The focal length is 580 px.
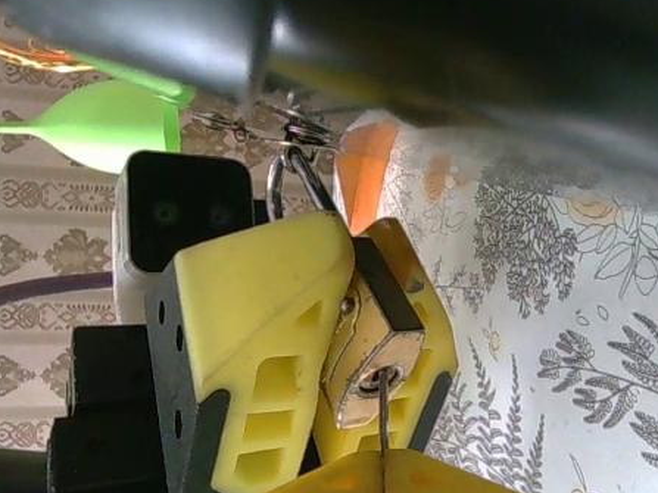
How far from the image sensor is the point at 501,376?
219mm

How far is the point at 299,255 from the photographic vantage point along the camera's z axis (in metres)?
0.109

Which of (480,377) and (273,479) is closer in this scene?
(273,479)

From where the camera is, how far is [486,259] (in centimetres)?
23.8

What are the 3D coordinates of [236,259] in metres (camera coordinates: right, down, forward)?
(-0.018, 0.003, 0.115)

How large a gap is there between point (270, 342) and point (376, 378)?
2.2 centimetres

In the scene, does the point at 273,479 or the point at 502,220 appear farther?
the point at 502,220

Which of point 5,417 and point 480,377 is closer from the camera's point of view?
point 480,377

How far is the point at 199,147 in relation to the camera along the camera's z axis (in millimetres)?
716

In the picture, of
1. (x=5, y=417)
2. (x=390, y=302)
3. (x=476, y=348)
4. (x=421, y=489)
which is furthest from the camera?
(x=5, y=417)

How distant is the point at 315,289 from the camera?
0.105 meters

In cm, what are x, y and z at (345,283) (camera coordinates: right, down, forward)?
(0.3, 0.7, 10.7)

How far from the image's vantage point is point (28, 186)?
69.3 cm

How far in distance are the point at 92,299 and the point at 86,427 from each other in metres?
0.601

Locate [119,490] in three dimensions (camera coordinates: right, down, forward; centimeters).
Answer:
(-5.1, 6.0, 14.4)

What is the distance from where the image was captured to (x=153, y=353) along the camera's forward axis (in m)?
0.141

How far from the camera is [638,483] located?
0.454 ft

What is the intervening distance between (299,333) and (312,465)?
0.156 feet

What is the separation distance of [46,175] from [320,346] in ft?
2.221

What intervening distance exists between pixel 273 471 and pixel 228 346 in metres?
0.036

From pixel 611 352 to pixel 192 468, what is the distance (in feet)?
0.369

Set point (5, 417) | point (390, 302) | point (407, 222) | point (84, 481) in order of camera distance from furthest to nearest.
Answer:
point (5, 417) → point (407, 222) → point (84, 481) → point (390, 302)

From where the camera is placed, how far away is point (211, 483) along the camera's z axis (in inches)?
4.62
